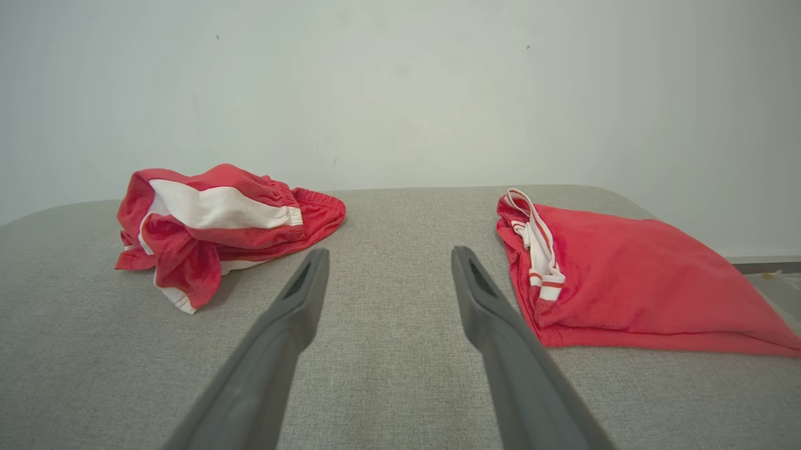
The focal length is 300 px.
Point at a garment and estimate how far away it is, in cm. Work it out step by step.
Position in the image: (213, 232)
Endpoints: (202, 306), (245, 171)
Apparent size = √((245 - 202)² + (306 - 171)²) = 142 px
True size ≈ 12.3 cm
Depth = focal length · true size / apparent size = 300 · 12.3 / 142 = 26.0 cm
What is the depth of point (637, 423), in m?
0.177
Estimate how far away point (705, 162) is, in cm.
64.0
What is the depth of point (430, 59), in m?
0.557
